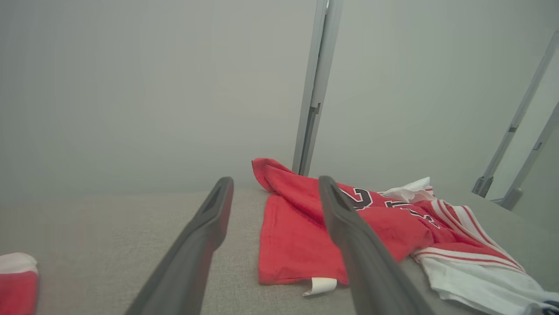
Question: Is the point at [122, 159] at less than 91cm from the camera?
Answer: Yes.

Question: The point at [65, 26] is less than 80cm from camera, true?
Answer: Yes.

Question: Depth reading at the point at [314, 303]?
Answer: 21.0cm.

